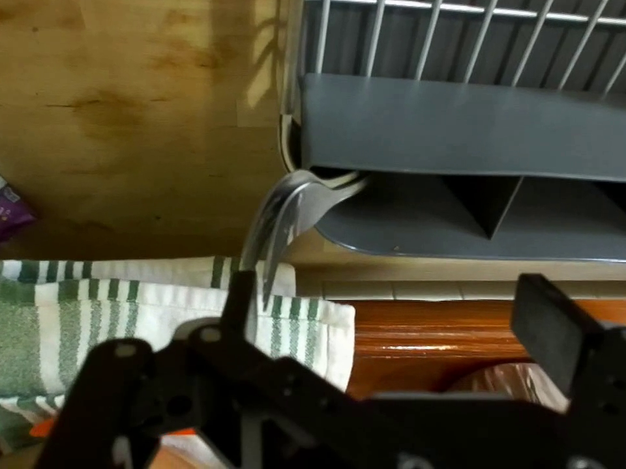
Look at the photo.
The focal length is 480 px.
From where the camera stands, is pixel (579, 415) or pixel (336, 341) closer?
pixel (579, 415)
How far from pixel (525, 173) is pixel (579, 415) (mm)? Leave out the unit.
154
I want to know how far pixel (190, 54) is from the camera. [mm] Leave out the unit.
323
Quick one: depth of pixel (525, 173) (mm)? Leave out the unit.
216
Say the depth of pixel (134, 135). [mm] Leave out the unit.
364
